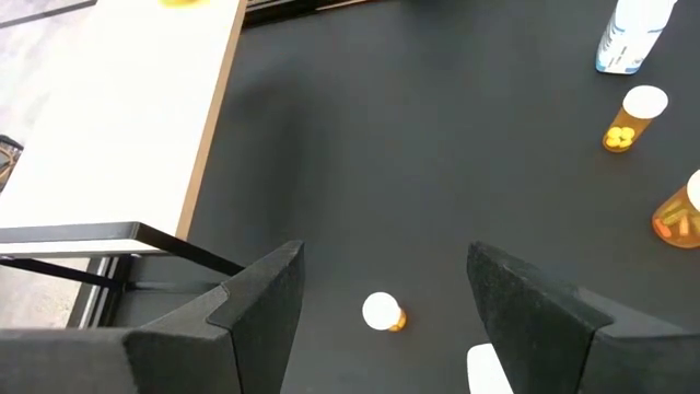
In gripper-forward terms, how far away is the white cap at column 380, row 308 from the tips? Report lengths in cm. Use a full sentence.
Moving straight along its axis, the tool tip reaches the level of the white cap at column 380, row 308 after 12.4 cm.
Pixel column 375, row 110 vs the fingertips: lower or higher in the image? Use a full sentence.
Pixel column 375, row 110 is higher in the image.
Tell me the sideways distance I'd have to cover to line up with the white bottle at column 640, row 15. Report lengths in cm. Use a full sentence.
The left/right displacement of the white bottle at column 640, row 15 relative to the tool tip is 23.1 cm to the right.
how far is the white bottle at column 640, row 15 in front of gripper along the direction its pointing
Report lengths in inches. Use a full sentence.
For the fingertips to be even with the white bottle at column 640, row 15, the arm must advance 9.3 in.
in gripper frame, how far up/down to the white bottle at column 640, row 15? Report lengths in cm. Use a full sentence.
The up/down offset of the white bottle at column 640, row 15 from the tool axis, in the gripper's frame, is 10.1 cm up.
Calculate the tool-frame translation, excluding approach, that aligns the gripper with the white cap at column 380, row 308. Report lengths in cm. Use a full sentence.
Aligning the claw with the white cap at column 380, row 308 in the end effector's frame takes 1.0 cm to the right and 11.0 cm down.
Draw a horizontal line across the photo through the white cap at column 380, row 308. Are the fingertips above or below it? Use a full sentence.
In the photo, the fingertips are above the white cap at column 380, row 308.
